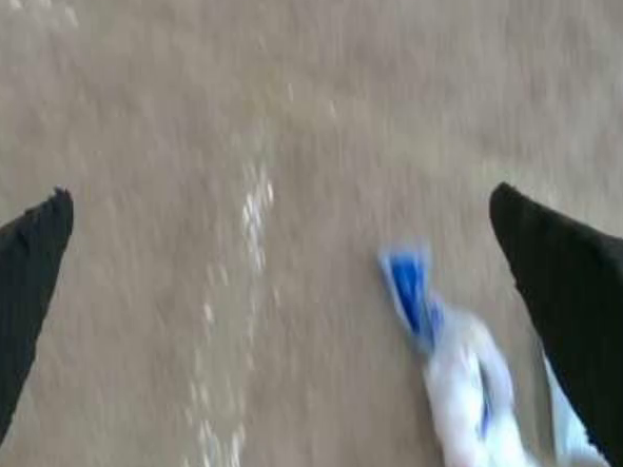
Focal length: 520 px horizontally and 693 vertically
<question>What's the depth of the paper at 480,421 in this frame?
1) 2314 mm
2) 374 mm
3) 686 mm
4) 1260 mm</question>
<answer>2) 374 mm</answer>
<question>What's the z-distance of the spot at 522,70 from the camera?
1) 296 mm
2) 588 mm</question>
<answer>2) 588 mm</answer>
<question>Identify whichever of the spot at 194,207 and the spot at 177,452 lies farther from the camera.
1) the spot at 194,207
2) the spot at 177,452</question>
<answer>1) the spot at 194,207</answer>
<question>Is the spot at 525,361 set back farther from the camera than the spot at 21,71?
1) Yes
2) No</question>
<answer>1) Yes</answer>
